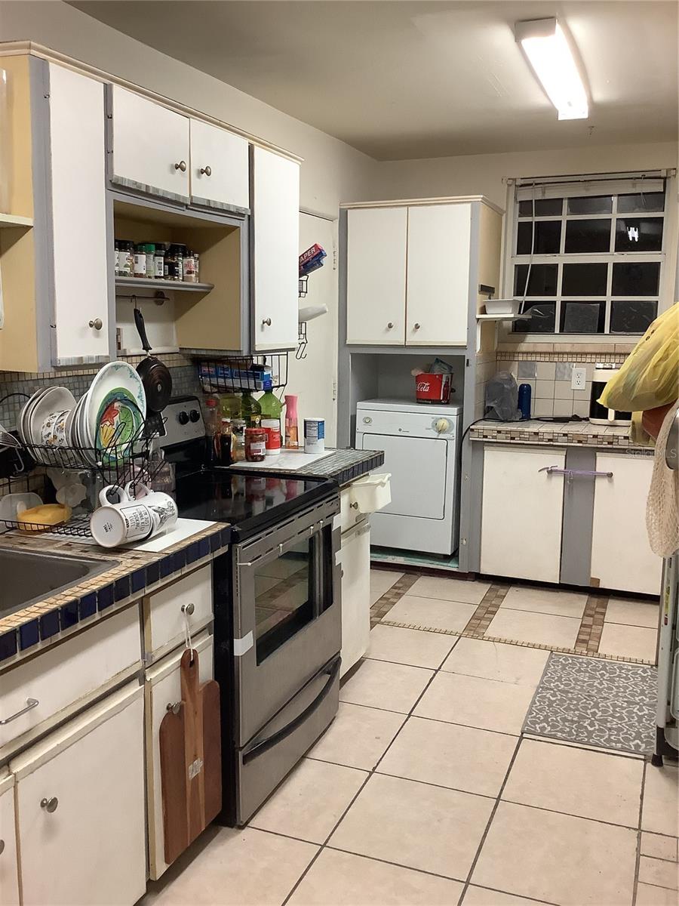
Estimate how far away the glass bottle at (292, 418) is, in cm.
357.2
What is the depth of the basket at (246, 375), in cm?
331.2
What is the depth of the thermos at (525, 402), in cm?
484.0
